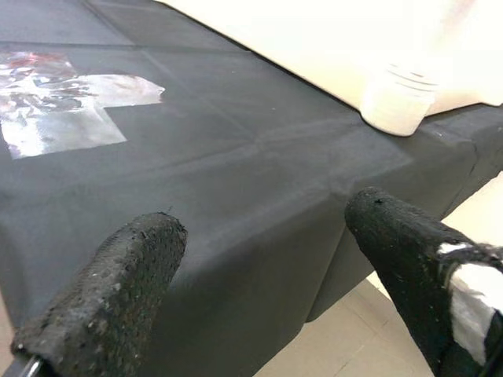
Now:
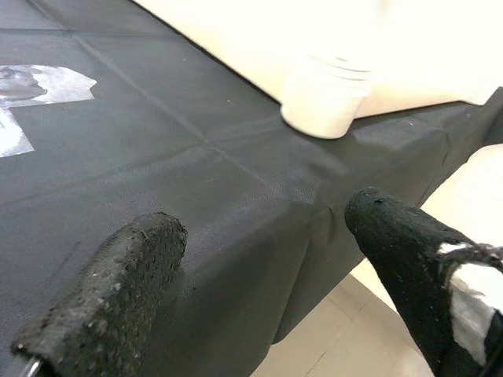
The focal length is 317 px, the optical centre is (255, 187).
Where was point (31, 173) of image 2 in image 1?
[125, 157]
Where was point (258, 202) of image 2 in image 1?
[302, 191]
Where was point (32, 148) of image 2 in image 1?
[125, 139]
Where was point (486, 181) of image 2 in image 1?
out of view
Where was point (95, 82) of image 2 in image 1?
[164, 89]
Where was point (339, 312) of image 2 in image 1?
[363, 324]
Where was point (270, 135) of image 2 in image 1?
[310, 138]
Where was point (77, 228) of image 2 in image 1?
[164, 198]
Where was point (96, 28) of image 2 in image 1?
[157, 44]
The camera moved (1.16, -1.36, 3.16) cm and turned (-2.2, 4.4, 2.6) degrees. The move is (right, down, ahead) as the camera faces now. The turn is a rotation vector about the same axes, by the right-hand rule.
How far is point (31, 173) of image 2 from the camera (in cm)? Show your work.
Match in image 1: (125, 157)
Lens distortion: small
With the camera's turn undone = (125, 157) rotated by (2.2, -4.4, -2.6) degrees = (93, 150)
Parallax in x = 93 − 31 = 62 px
Pixels from centre = 93 − 255 = -162 px
Depth = (focal length × move right − pixels from centre × move ahead) ÷ parallax = (317 × 1.16 − (-162) × 3.16) ÷ 62 = (367.72 − (-511.92)) ÷ 62 = 879.64 ÷ 62 = 14.2 cm
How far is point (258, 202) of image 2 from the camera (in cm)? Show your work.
Match in image 1: (302, 191)
Lens distortion: small
With the camera's turn undone = (302, 191) rotated by (2.2, -4.4, -2.6) degrees = (277, 177)
Parallax in y = 177 − 202 = -25 px
Pixels from centre = 177 − 187 = -10 px
Depth = (focal length × move down − pixels from centre × move ahead) ÷ parallax = (317 × (-1.36) − (-10) × 3.16) ÷ (-25) = (-431.12 − (-31.6)) ÷ (-25) = -399.52 ÷ (-25) = 16.0 cm
